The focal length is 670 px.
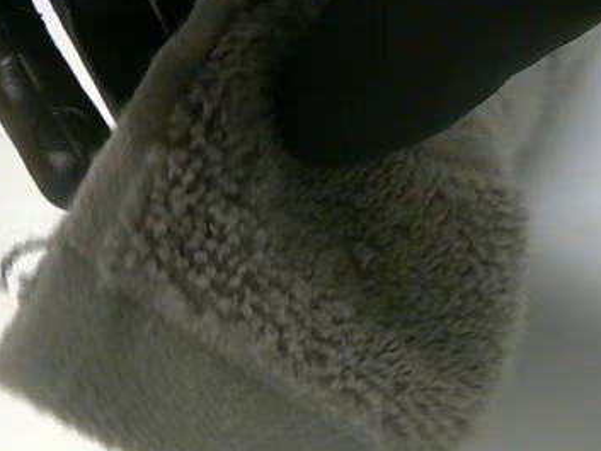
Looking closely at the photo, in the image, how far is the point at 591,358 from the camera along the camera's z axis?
0.772ft

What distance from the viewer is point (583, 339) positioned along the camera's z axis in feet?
0.783

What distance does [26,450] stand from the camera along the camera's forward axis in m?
0.404

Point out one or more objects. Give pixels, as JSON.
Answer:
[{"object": "towel", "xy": [309, 281]}]

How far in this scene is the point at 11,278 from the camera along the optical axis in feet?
1.531

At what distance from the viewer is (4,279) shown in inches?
17.70

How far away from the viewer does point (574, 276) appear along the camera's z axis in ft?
0.803

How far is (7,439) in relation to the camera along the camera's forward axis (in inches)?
16.47
